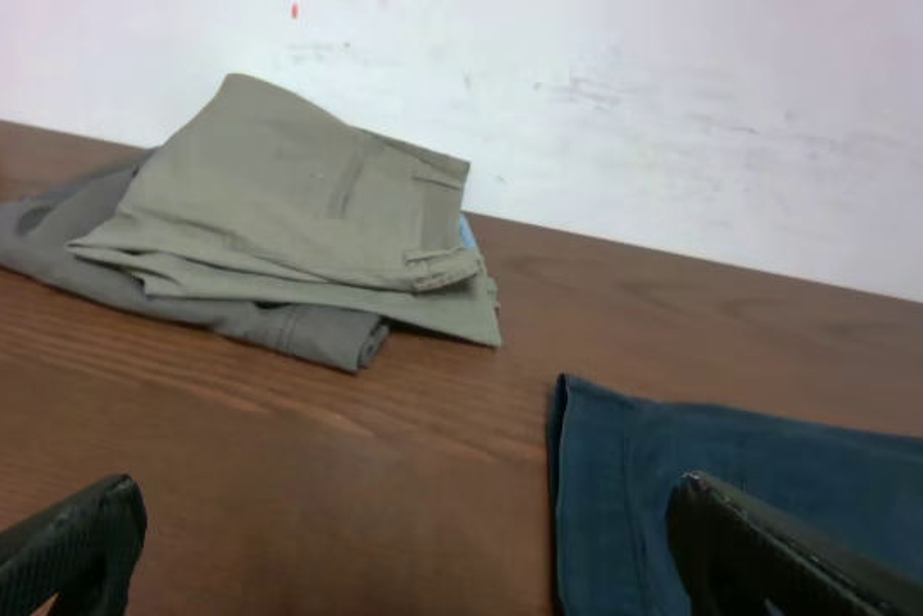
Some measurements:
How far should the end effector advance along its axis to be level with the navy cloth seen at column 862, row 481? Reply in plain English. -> Moving straight along its axis, the tool tip reaches the level of the navy cloth seen at column 862, row 481 after 191 mm.
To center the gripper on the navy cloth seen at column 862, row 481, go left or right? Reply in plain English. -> Relative to the gripper, the navy cloth seen at column 862, row 481 is on the right.
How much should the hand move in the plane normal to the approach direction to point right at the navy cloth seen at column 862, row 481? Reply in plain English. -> The alignment correction needed for the navy cloth seen at column 862, row 481 in the gripper frame is 283 mm to the right and 175 mm down.
